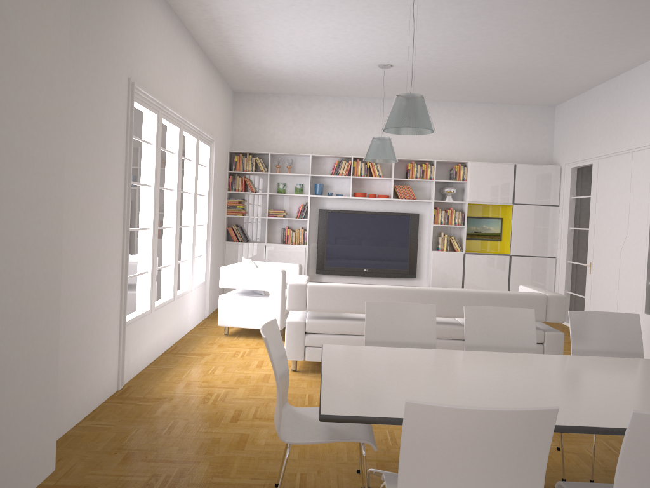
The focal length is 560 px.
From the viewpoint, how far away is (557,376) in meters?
2.87

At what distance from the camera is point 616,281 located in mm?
7196

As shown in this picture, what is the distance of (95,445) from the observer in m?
3.51

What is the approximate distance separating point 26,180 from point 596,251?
723 cm

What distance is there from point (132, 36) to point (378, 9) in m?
2.30

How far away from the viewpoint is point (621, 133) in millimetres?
7229

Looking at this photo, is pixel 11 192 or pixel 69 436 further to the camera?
pixel 69 436

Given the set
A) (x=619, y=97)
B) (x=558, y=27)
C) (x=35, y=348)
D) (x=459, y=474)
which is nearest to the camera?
(x=459, y=474)

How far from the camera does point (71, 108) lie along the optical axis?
140 inches

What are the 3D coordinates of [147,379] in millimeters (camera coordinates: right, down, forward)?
(-1552, 1283, 4924)

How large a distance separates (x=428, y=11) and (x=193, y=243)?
3807mm

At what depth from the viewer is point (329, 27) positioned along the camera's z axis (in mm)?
6000

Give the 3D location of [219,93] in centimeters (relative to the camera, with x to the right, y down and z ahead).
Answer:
(-153, -201, 815)

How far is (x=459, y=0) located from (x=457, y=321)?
9.85ft

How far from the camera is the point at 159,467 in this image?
10.6ft

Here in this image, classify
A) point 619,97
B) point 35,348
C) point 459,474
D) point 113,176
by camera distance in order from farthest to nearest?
point 619,97
point 113,176
point 35,348
point 459,474

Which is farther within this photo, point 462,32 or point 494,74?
point 494,74

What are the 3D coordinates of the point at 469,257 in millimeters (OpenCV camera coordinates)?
(2326, 399, 9065)

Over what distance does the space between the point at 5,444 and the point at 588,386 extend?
9.12 ft

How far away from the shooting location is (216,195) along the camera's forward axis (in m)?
8.24

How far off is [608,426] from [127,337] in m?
3.79

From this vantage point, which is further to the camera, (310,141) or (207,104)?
(310,141)

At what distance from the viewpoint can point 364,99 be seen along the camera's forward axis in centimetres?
940
